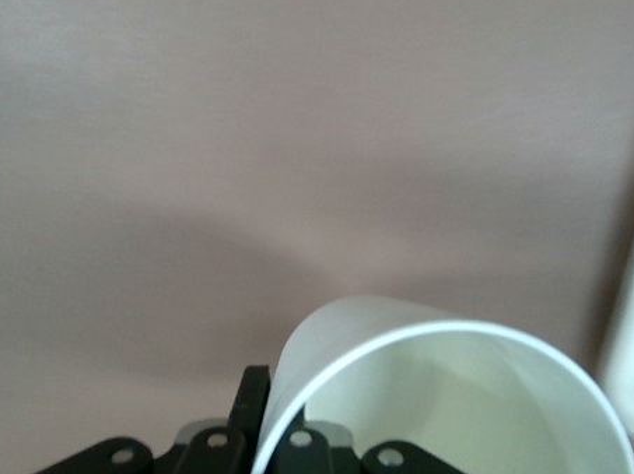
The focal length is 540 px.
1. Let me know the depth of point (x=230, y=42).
About 21.3cm
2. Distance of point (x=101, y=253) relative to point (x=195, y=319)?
About 4.9cm
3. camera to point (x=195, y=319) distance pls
About 23.8cm
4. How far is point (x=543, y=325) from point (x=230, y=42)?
About 18.3cm
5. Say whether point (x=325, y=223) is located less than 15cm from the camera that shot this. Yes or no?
No
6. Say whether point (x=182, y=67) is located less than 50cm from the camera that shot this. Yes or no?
Yes
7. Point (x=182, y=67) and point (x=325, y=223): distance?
About 8.7cm
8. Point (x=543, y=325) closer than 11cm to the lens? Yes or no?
No
